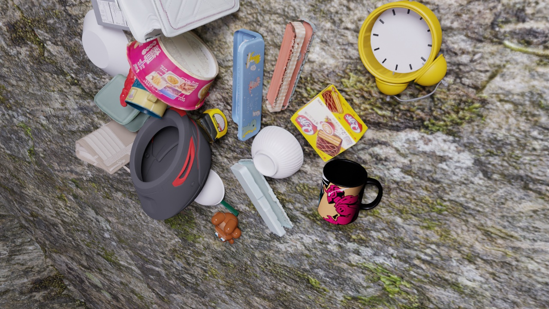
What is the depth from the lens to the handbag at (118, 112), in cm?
98.3
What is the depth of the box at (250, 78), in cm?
77.2
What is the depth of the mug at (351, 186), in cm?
75.5
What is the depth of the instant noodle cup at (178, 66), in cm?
76.8
